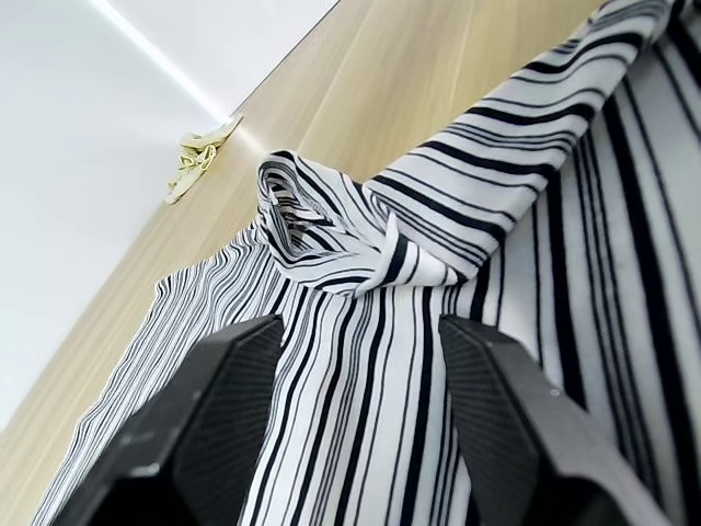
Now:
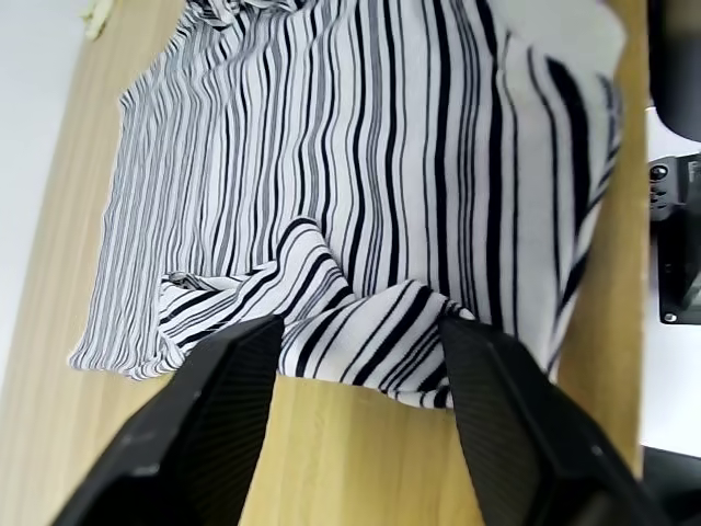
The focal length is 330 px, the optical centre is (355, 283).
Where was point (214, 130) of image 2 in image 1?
hidden
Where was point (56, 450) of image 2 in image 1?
out of view
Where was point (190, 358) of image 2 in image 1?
on the gripper
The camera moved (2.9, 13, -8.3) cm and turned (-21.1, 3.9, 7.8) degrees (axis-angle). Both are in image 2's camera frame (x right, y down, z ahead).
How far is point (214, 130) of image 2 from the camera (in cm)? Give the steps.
In image 1: hidden, so can't triangulate
Depth by eye ≈ 24.3 cm
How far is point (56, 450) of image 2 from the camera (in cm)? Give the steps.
In image 1: out of view, so can't triangulate
Depth by eye ≈ 34.6 cm
